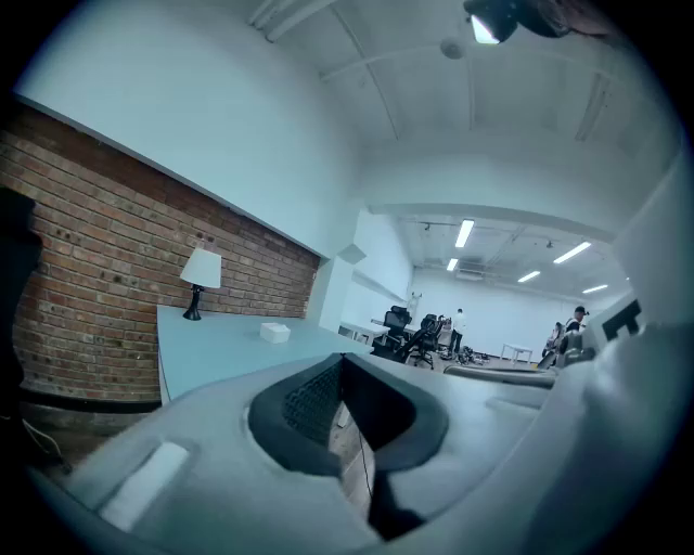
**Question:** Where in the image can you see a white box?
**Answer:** (274,333)

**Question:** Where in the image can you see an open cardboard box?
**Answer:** I can't answer that: there isn't an open cardboard box in the photo.

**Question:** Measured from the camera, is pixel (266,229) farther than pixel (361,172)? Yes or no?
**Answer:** No

